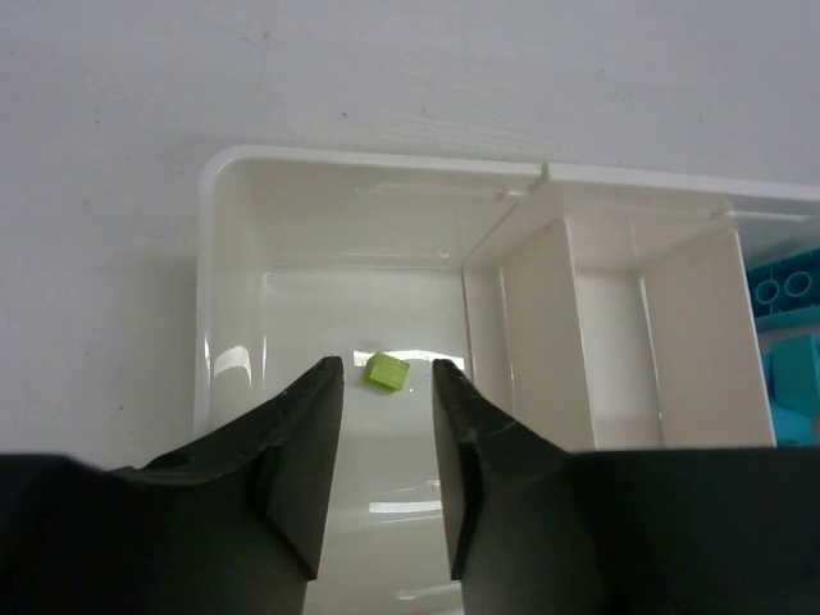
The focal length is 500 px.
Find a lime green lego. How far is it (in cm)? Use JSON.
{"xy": [386, 370], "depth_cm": 22.6}
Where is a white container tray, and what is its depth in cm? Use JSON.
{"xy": [628, 262], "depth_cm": 26.6}
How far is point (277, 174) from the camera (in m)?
0.162
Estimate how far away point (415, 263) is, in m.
0.249
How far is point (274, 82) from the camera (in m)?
0.260
